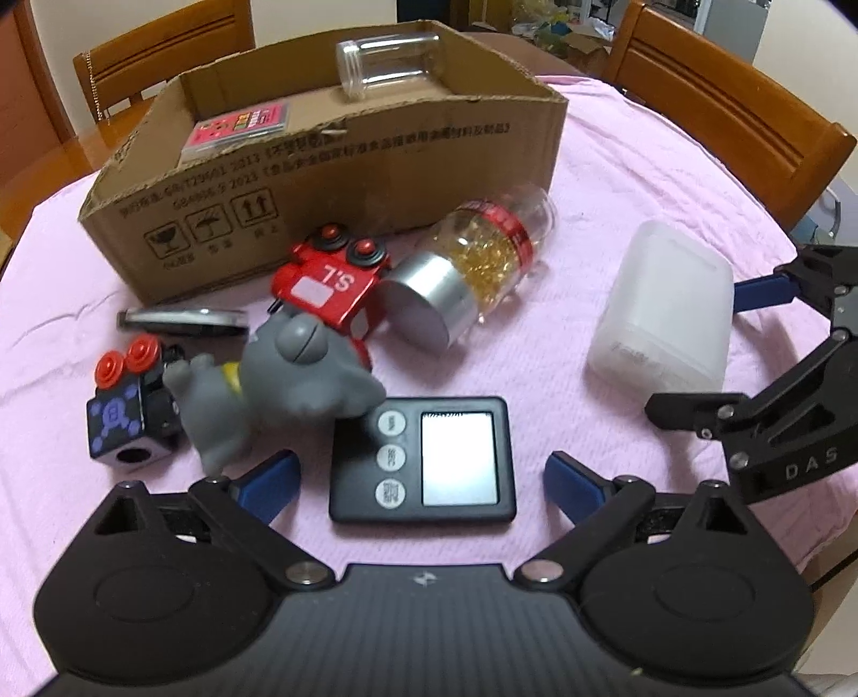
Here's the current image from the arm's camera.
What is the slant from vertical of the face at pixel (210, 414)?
56 deg
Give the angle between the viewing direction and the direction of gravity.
31 deg
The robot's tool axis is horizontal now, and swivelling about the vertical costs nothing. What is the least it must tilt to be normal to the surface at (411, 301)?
3 deg
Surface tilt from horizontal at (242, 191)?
89 deg
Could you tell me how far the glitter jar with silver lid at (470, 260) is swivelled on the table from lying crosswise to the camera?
50 deg
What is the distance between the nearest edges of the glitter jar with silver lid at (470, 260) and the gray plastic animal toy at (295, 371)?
2.8 centimetres
